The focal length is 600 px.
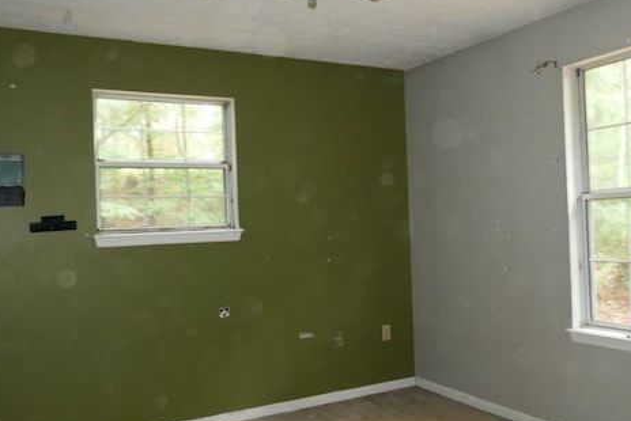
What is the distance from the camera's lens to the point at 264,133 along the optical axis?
4372mm

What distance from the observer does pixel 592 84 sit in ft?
11.2

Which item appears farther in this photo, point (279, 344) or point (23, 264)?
point (279, 344)

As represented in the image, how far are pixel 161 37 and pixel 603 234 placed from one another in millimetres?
3002

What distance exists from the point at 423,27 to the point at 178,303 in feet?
7.98

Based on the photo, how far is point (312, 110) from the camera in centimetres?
455

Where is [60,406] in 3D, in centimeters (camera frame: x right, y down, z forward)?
(-154, 119, 376)

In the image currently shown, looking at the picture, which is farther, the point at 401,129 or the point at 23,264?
the point at 401,129

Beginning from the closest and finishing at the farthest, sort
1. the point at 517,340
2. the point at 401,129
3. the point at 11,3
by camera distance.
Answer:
1. the point at 11,3
2. the point at 517,340
3. the point at 401,129

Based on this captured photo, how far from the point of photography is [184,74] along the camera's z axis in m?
4.13

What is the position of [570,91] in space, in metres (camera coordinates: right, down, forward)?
(1.54, -0.72, 3.49)

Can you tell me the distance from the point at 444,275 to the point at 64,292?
2629 millimetres

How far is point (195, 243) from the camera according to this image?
415cm

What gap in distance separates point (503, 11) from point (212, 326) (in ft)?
9.15

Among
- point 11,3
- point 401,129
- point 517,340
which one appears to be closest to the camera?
point 11,3

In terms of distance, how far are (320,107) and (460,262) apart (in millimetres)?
1582

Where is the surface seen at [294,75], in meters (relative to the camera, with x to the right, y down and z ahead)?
(-0.15, -1.01, 4.49)

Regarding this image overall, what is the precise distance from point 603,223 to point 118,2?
9.77 feet

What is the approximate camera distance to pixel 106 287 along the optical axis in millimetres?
3908

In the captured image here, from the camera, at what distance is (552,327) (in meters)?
3.60

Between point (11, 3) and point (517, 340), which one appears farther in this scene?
point (517, 340)

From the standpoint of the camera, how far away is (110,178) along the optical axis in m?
3.98

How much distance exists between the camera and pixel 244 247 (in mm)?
4299
